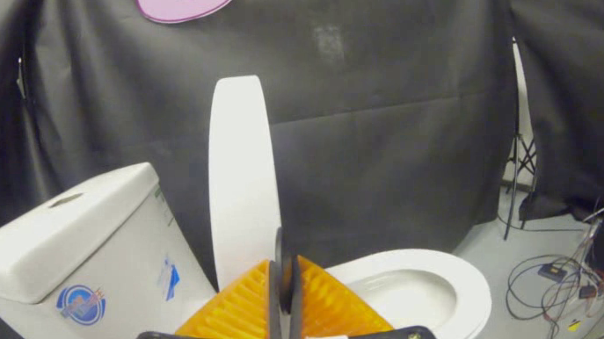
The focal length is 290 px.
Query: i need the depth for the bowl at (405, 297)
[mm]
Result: 450 millimeters
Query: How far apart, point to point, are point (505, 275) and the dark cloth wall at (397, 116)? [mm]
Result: 787 millimeters
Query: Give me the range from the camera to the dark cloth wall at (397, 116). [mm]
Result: 742 millimeters
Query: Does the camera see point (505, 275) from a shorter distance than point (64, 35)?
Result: no
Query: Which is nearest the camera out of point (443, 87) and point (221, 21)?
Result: point (221, 21)
